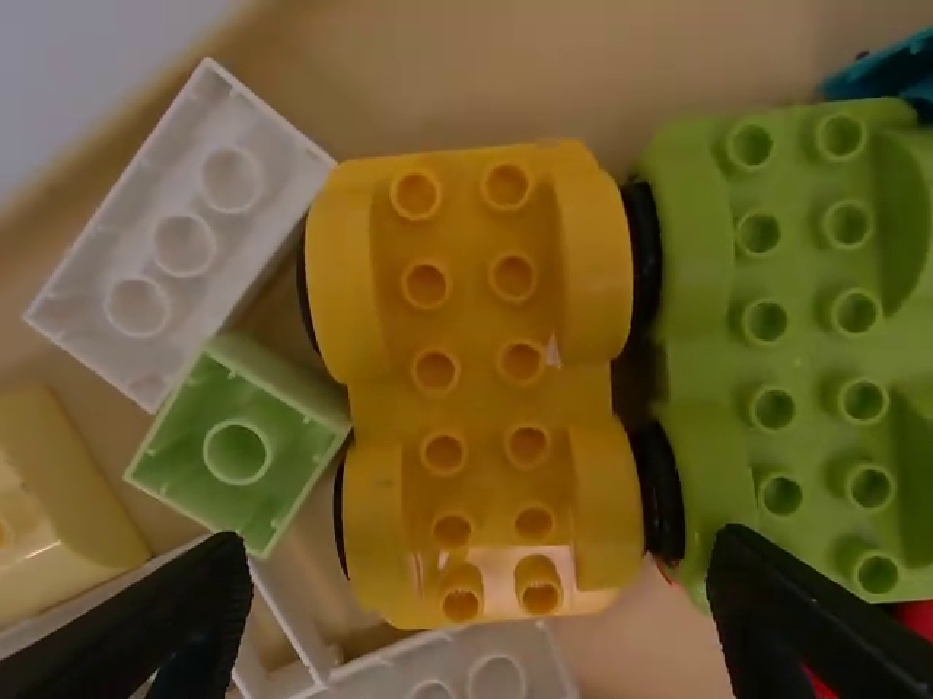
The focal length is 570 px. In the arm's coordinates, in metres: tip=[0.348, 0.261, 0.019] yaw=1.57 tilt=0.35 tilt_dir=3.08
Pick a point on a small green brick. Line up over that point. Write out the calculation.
Small green brick: pixel (235, 452)
Going straight down, the gripper lands at: (479, 519)
Gap right in the picture ~ -0.049 m
Gap up in the picture ~ 0.014 m
Picture right, in the arm's axes = (cos(yaw), sin(yaw)) = (cos(1.57), sin(1.57)) = (0.001, 1.000)
Picture up, in the arm's axes = (-sin(yaw), cos(yaw)) = (-1.000, 0.001)
Move = gap right * picture right + gap up * picture up = -0.049 * (0.001, 1.000) + 0.014 * (-1.000, 0.001) = (-0.014, -0.049) m
Goal = tip + move = (0.348, 0.261) + (-0.014, -0.049) = (0.334, 0.212) m
Length of the move = sqrt((-0.014)**2 + (-0.049)**2) = 0.051 m
Lined up before moving (within 0.02 m)? 0.051 >= 0.02, so no
